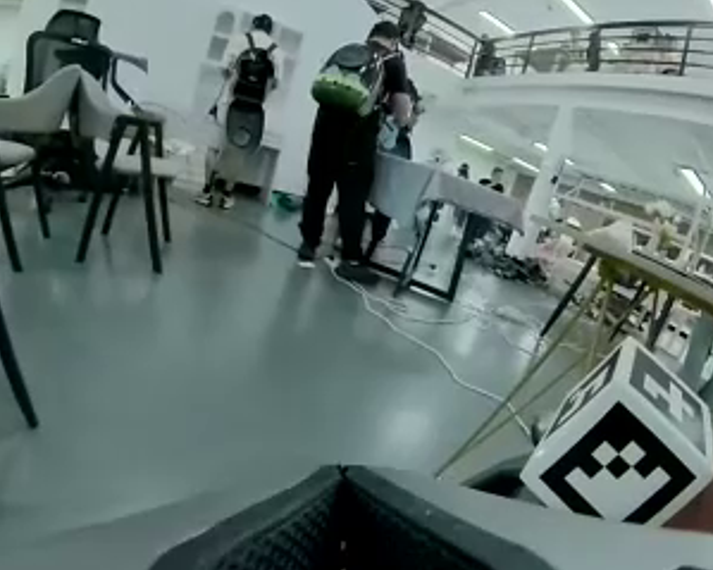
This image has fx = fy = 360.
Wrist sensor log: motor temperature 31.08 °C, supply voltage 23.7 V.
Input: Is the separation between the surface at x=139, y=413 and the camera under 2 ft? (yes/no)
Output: No
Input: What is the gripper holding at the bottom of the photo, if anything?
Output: Nothing
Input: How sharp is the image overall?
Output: The image is somewhat blurry, with little fine detail visible in the background.
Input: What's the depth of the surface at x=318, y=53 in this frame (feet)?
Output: 12.3
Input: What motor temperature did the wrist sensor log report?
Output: 31.08 °C
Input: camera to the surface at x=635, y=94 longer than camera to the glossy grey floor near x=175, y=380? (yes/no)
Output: Yes
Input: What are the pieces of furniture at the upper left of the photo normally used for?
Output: Sitting on
